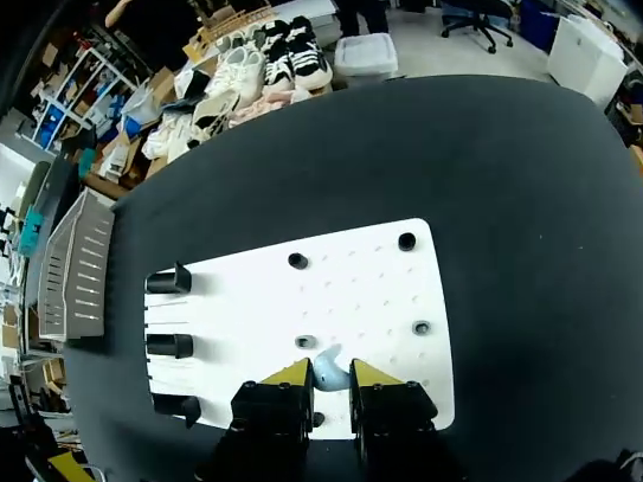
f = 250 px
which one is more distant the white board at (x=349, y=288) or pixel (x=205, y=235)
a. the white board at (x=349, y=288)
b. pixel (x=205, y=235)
b
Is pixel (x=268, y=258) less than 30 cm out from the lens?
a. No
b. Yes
b
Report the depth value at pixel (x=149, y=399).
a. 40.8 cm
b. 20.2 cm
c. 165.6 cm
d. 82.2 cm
b
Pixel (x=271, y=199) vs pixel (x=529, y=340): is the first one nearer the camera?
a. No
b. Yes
a
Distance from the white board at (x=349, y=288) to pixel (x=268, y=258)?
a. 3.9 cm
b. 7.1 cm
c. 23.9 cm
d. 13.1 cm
b
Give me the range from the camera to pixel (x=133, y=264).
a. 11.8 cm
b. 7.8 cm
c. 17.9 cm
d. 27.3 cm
d
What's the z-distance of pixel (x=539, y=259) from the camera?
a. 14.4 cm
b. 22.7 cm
a
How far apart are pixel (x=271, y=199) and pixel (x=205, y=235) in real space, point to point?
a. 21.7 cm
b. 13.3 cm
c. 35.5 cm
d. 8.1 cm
d
